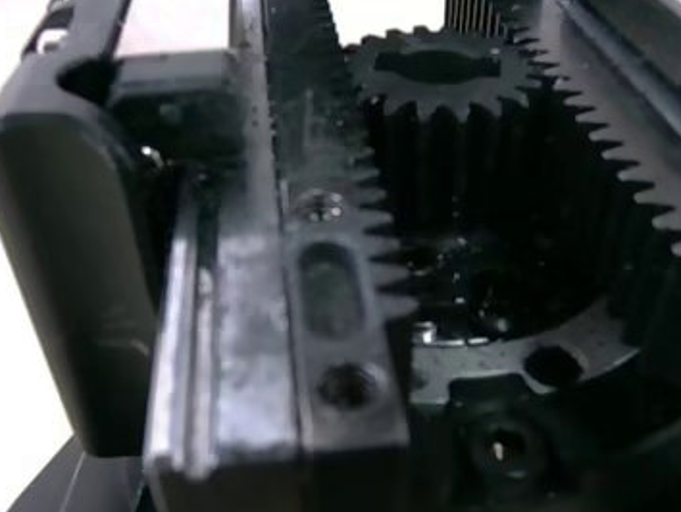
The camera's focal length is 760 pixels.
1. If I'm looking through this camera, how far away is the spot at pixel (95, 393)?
roughly 2.2 in
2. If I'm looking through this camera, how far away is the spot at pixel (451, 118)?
roughly 2.5 in
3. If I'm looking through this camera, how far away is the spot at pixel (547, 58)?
roughly 2.5 in
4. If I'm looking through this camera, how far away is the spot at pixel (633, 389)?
roughly 2.2 in
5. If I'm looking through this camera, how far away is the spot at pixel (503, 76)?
roughly 2.6 in
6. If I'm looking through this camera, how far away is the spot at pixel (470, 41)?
roughly 2.8 in
